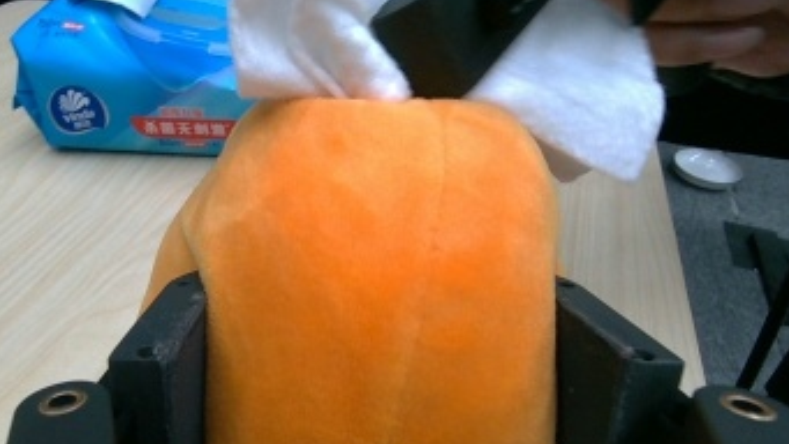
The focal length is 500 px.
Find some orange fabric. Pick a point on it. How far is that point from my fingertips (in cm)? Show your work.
Where the fingertips would meet: at (366, 302), depth ~ 11.4 cm
Orange fabric: at (362, 230), depth ~ 7.3 cm
Forward = object depth - fingertip depth = 7.3 - 11.4 = -4.1 cm
Right of the fingertips ~ -0.4 cm
Down from the fingertips ~ -1.3 cm
Total distance = sqrt(forward**2 + right**2 + down**2) = sqrt((-4.1)**2 + (-0.4)**2 + (-1.3)**2) = 4.3 cm
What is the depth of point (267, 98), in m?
0.083
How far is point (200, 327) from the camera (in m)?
0.079
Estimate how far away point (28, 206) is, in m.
0.275
